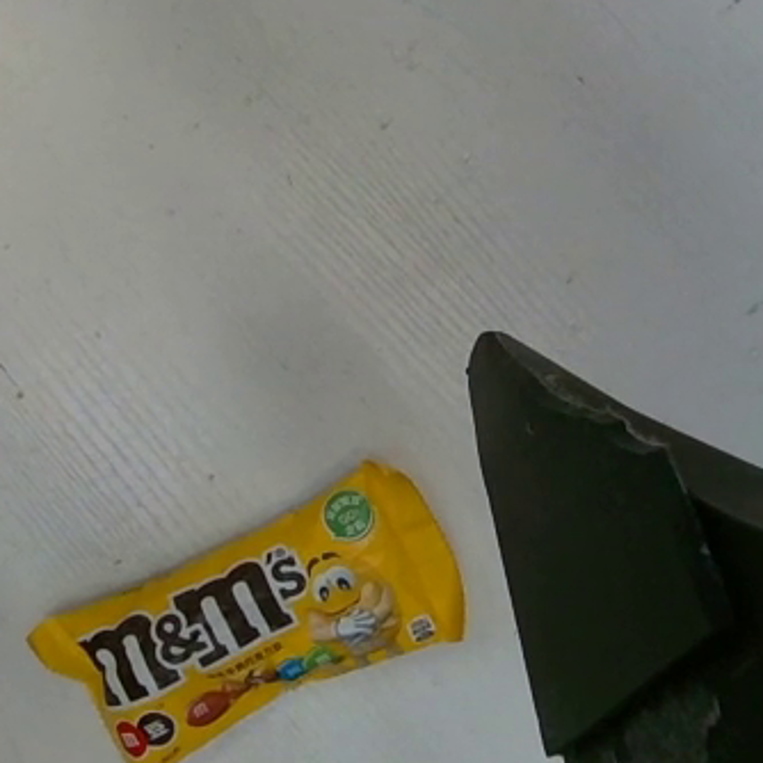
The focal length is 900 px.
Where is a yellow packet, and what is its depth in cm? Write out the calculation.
Position in the image: (346, 583)
Opposite edges: (98, 705), (443, 536)
Apparent span = sqrt((443 - 98)**2 + (705 - 536)**2) = 384 px
True span ~ 12.6 cm
Distance from the camera = focal length * true span / apparent span = 900 * 12.6 / 384 = 29.5 cm
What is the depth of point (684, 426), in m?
0.300
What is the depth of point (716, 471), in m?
0.087
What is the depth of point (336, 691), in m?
0.303
